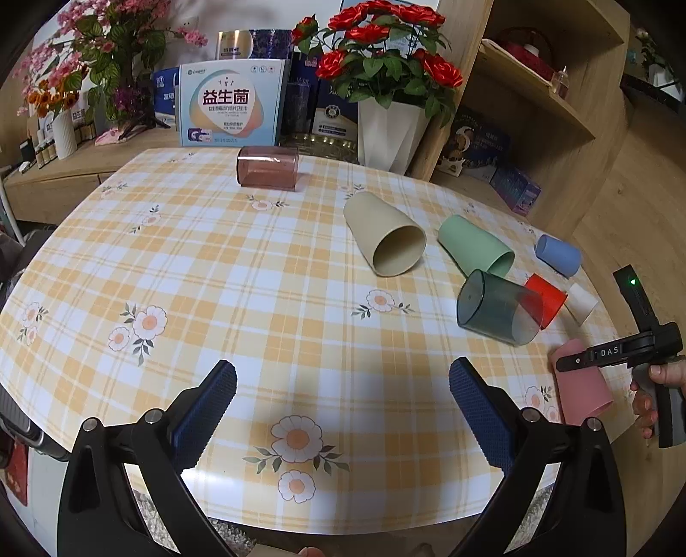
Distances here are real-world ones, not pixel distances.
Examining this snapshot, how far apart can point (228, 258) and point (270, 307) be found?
0.276ft

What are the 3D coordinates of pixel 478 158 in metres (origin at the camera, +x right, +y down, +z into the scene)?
(0.459, -0.422, 0.722)

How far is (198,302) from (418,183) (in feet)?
1.569

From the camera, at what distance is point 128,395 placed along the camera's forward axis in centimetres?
15.3

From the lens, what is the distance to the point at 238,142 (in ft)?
1.824

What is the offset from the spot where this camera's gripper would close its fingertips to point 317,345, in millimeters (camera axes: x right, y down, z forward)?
(-21, 19, 101)

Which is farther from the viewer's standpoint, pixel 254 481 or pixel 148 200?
pixel 148 200

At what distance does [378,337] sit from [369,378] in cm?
4.5

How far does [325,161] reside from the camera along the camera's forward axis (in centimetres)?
50.9

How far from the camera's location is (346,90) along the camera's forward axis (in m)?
0.397

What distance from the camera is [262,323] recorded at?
0.769 feet

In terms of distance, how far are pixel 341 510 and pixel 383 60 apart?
0.551 m

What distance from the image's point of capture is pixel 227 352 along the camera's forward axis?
8.13 inches

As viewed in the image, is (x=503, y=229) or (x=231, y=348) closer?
(x=231, y=348)

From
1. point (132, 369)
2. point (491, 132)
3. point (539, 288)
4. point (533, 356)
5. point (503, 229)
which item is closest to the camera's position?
point (132, 369)

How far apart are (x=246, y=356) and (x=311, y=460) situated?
0.333 feet

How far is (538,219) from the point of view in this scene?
0.619 metres

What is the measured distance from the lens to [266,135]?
1.809 ft

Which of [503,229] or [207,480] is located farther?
[503,229]

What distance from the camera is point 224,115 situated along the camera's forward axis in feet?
1.629

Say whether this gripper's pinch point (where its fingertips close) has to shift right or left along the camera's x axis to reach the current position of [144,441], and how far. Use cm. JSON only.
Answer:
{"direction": "left", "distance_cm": 5.6}

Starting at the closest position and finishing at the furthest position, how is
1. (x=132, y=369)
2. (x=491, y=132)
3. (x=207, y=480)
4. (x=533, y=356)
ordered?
(x=207, y=480) < (x=132, y=369) < (x=533, y=356) < (x=491, y=132)

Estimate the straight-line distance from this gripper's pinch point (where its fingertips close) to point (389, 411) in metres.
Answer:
0.109

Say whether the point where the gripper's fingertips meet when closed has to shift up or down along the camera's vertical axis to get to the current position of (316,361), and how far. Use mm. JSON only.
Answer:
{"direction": "down", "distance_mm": 32}

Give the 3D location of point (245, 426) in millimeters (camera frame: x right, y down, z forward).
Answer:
(-72, 108, 170)

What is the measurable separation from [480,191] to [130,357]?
2.886 feet

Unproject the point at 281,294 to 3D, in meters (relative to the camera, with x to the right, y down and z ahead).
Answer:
(-0.059, 0.009, 0.261)
